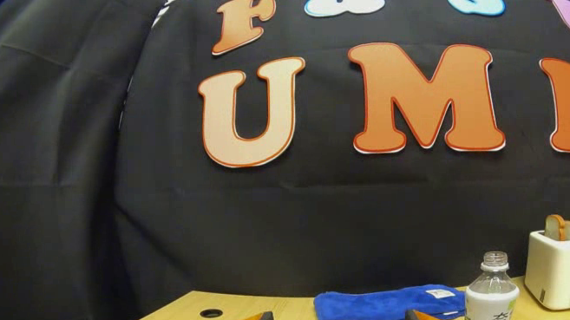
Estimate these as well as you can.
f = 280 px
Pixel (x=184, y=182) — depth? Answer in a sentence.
The camera sees pixel (x=184, y=182) at a depth of 81.3 cm.
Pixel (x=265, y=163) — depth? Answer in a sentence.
The camera sees pixel (x=265, y=163) at a depth of 73.1 cm.
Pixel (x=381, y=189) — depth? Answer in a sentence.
The camera sees pixel (x=381, y=189) at a depth of 62.1 cm.
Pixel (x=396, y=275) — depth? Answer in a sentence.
The camera sees pixel (x=396, y=275) at a depth of 58.5 cm.
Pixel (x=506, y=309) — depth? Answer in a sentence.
The camera sees pixel (x=506, y=309) at a depth of 16.7 cm.
